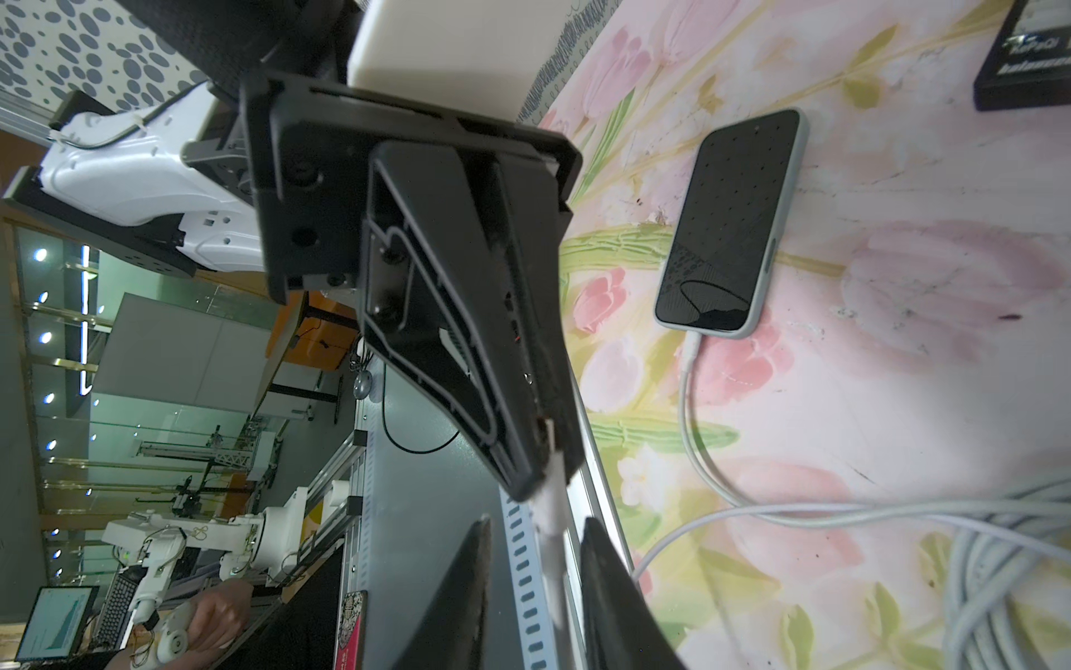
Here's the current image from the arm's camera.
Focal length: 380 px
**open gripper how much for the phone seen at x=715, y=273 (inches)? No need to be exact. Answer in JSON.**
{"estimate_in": 3}

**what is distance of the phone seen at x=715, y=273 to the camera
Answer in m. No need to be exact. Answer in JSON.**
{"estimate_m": 0.26}

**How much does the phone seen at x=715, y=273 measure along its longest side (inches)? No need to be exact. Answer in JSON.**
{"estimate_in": 6}

